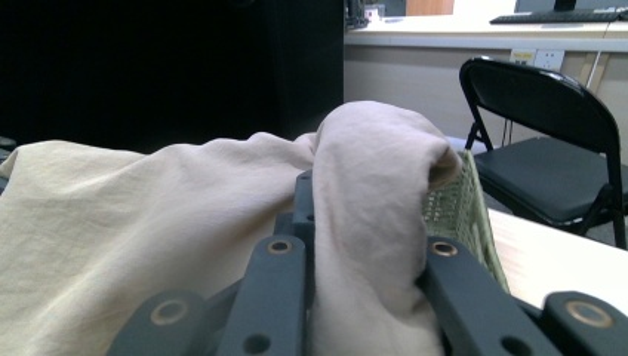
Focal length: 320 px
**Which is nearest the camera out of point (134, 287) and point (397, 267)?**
point (397, 267)

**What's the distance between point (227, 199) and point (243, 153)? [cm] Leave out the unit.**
2.7

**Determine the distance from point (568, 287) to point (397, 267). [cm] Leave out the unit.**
40.6

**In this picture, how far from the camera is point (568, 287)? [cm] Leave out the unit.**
35.9

